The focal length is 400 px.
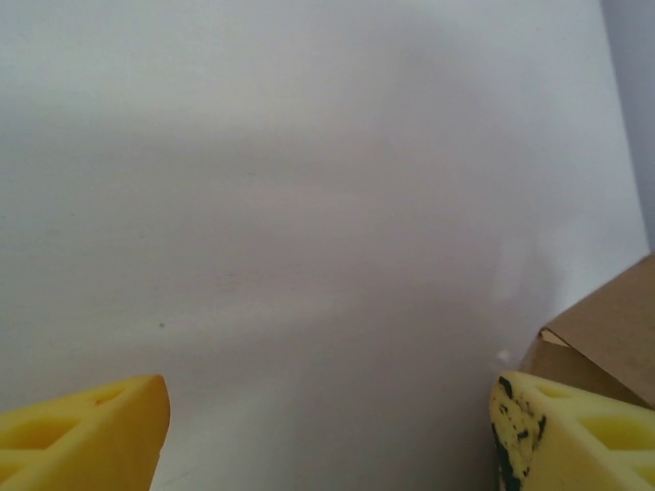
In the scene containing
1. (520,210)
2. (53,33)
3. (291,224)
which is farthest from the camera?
(520,210)

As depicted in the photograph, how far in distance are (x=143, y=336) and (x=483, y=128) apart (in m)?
0.245

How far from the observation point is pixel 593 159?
44.1cm

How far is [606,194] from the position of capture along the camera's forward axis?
46.1 centimetres

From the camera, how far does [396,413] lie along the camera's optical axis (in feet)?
0.567

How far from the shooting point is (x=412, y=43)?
222mm

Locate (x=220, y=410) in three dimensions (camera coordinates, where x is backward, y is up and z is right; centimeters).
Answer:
(-12.0, -5.0, -3.1)

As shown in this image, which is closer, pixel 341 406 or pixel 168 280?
pixel 168 280

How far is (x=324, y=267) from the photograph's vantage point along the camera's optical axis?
0.156 meters

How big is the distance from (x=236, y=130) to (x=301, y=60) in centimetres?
4.8

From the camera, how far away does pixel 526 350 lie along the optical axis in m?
0.266

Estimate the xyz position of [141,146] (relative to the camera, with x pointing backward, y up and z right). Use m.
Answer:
(-0.115, 0.029, -0.053)

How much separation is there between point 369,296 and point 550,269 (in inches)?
8.39

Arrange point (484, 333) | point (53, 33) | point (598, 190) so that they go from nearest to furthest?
point (53, 33) → point (484, 333) → point (598, 190)

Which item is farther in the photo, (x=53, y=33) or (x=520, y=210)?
(x=520, y=210)

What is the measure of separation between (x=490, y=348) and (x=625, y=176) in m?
0.463

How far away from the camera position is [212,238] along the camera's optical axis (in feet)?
0.415

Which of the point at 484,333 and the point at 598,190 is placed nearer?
the point at 484,333

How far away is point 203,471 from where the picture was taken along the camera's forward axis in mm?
115

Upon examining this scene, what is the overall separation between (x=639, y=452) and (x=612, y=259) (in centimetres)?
47.1

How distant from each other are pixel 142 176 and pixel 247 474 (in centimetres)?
9.5

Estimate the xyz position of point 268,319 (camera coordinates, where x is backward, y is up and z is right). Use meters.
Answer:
(-0.136, -0.025, -0.019)

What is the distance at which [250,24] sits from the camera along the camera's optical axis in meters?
0.148
